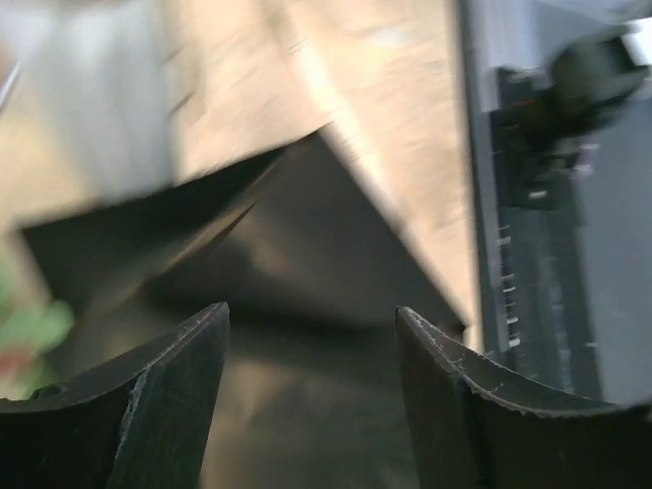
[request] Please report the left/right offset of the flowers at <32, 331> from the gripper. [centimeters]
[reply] About 18.9 cm left.
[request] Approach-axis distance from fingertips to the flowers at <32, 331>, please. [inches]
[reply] 2.0 in ahead.
